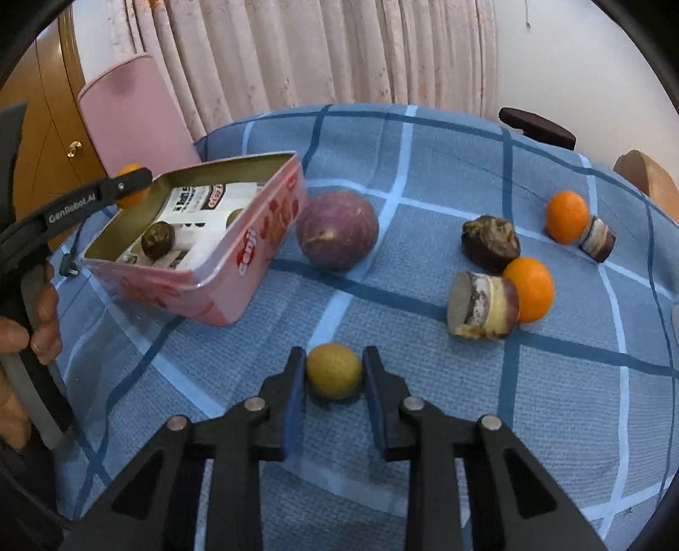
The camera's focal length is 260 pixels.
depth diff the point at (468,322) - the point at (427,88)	-1.021 m
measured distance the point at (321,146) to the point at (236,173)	0.099 m
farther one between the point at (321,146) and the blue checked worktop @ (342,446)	the point at (321,146)
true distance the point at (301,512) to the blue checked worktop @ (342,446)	0.038 m
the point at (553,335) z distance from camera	0.116 m
